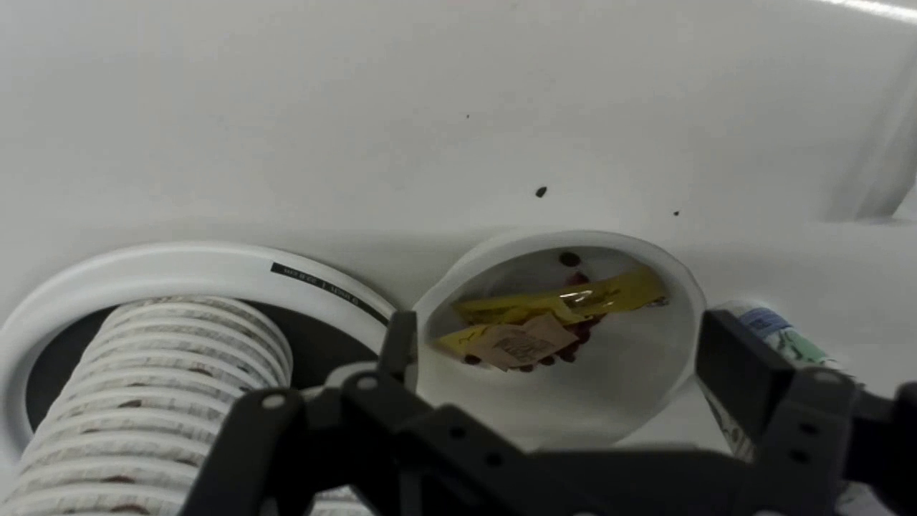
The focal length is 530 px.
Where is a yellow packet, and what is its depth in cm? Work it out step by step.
Location: (628, 291)
Edges: (468, 322), (663, 283)
Span in the image = sqrt((663 - 468)^2 + (322 - 283)^2) = 199 px
Real span: about 9.9 cm
Depth = focal length * real span / span in the image = 530 * 9.9 / 199 = 26.4 cm
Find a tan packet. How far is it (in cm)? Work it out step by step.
Location: (511, 346)
Edges: (474, 354), (569, 331)
Span in the image = sqrt((569 - 474)^2 + (354 - 331)^2) = 98 px
Real span: about 5.2 cm
Depth = focal length * real span / span in the image = 530 * 5.2 / 98 = 28.1 cm
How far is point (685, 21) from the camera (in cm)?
22.0
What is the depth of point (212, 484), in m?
0.085
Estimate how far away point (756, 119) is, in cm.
25.0
